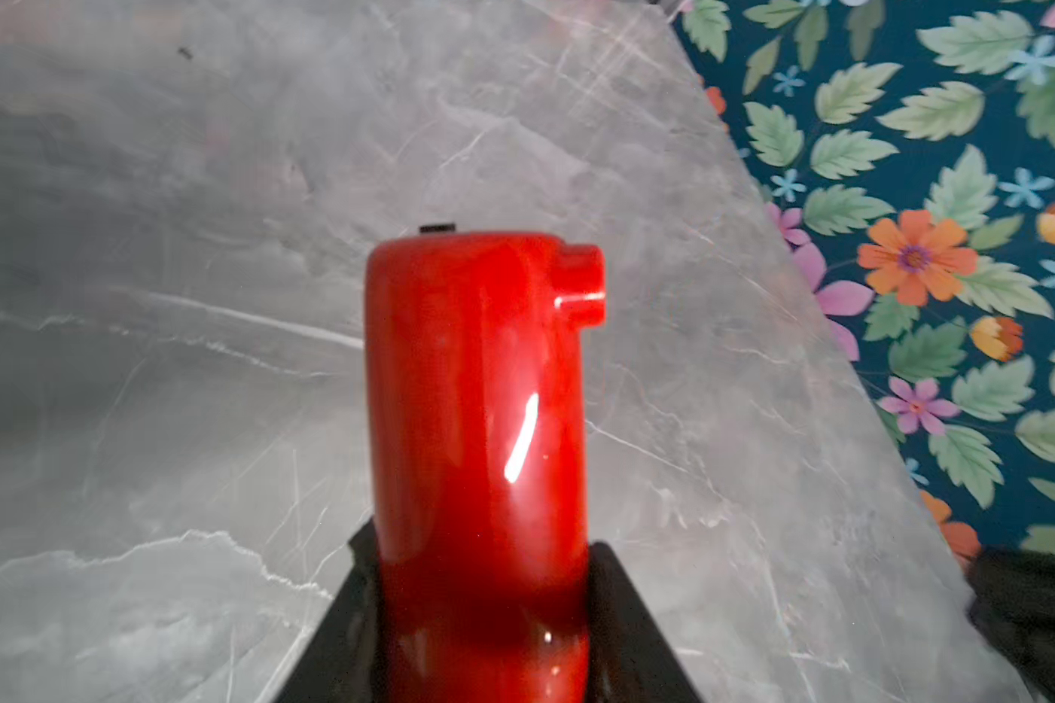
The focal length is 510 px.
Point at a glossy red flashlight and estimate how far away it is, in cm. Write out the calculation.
Position in the image: (481, 305)
Edges: (373, 481), (583, 481)
Size in the image = 583 - 373 = 210 px
Physical size ≈ 3.0 cm
Depth = focal length × physical size / size in the image = 510 × 3.0 / 210 = 7.3 cm
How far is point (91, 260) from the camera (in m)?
0.220
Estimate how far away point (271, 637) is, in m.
0.203
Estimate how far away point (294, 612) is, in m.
0.210
